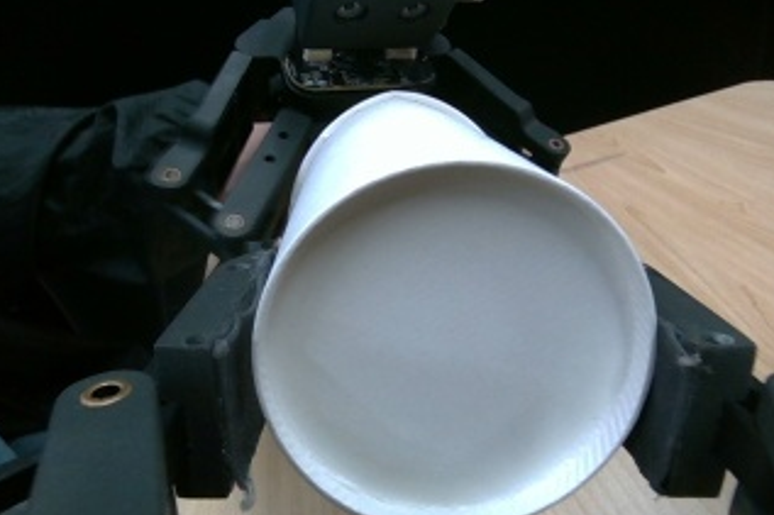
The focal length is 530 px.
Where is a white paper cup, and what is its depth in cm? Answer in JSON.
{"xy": [455, 328], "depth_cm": 7.6}
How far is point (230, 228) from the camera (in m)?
0.14
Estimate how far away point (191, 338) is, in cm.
7.1
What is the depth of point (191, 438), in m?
0.07
